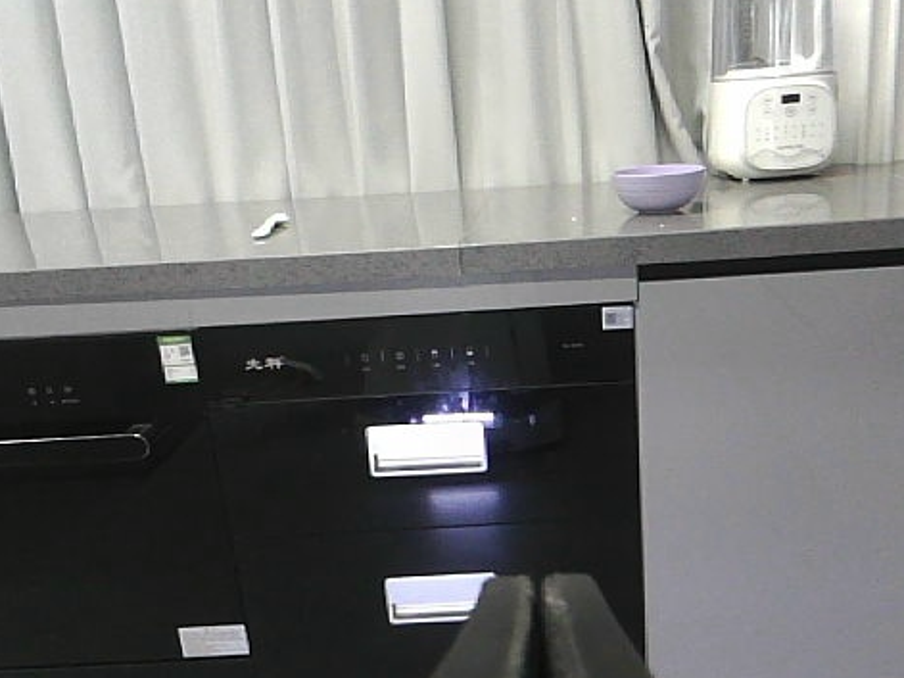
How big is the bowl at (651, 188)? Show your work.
Physical size ≈ 12.4 cm
Opposite edges: (615, 188), (701, 188)
Size in the image = 701 - 615 = 86 px
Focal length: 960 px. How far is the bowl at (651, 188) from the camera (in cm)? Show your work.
Depth = focal length × physical size / size in the image = 960 × 12.4 / 86 = 138.4 cm
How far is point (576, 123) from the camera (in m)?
1.745
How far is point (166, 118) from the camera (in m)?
1.803
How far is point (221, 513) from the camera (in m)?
1.370
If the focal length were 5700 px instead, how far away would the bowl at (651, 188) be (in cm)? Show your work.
Depth = focal length × physical size / size in the image = 5700 × 12.4 / 86 = 821.9 cm
